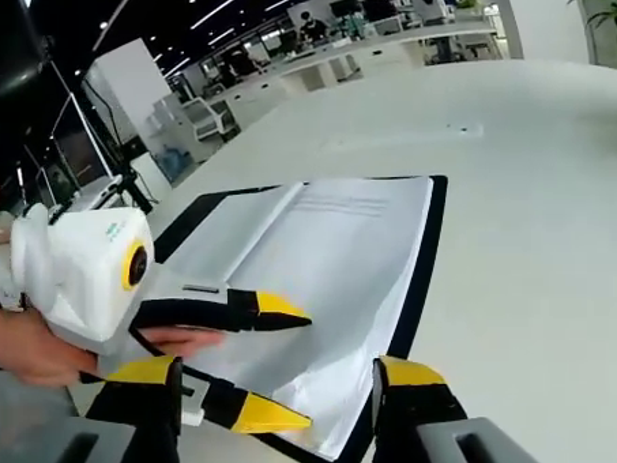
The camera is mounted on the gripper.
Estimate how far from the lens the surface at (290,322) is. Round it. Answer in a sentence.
Its depth is about 21 cm.

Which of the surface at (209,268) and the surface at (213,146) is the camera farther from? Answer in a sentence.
That's the surface at (213,146).

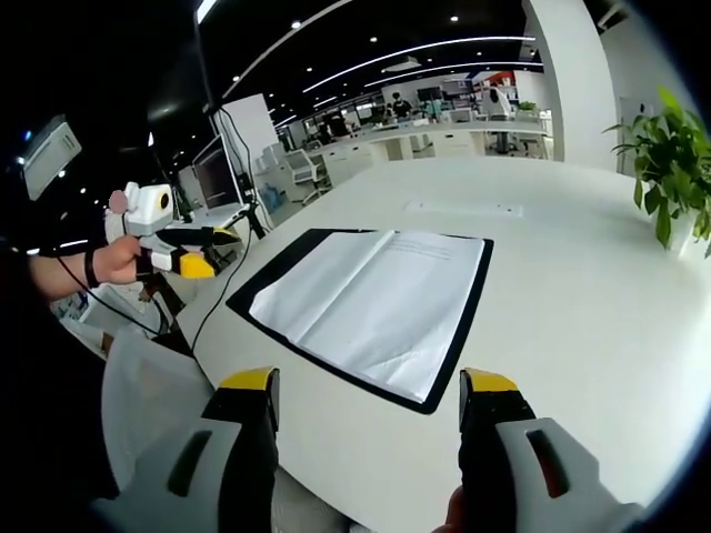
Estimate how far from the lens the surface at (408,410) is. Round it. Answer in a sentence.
Its depth is about 20 cm.

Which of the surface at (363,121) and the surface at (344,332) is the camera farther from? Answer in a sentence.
That's the surface at (363,121).

